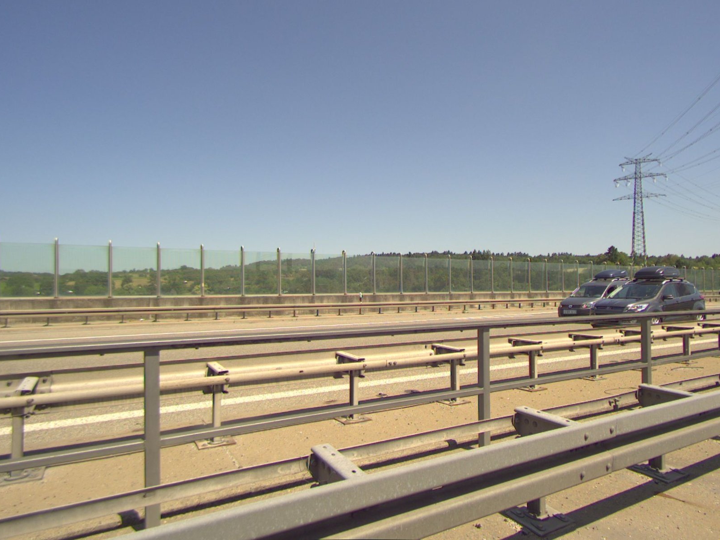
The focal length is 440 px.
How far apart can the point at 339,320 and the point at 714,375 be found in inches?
584

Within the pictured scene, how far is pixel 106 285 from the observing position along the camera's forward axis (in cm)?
2018

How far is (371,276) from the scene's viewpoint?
27126 mm

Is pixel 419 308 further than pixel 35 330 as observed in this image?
Yes

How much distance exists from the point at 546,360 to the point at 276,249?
59.8 feet

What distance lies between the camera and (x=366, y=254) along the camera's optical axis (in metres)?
27.1

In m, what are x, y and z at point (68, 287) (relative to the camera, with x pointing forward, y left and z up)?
(19.48, 12.65, -0.72)

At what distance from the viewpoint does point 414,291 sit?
93.7ft

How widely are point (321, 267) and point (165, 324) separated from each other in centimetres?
4187

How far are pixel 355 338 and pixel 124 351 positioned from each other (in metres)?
5.73

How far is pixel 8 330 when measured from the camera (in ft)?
55.1

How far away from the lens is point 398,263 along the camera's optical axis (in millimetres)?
28089

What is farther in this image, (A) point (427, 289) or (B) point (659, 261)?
(B) point (659, 261)

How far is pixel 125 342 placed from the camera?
1226cm

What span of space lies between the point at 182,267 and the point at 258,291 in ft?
12.8

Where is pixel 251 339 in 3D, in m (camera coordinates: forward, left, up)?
(12.40, 3.02, -1.87)

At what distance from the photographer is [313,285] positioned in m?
25.4

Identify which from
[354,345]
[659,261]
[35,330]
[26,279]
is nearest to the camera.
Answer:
[354,345]

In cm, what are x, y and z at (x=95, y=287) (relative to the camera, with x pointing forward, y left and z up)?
(2009, 1185, -75)

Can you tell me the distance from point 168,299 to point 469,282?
1946 centimetres

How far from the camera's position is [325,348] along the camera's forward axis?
10213 mm

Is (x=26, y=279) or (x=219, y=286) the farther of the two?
(x=219, y=286)

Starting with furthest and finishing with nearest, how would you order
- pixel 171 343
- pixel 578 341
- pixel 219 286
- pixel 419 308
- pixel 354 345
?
pixel 419 308 → pixel 219 286 → pixel 171 343 → pixel 354 345 → pixel 578 341
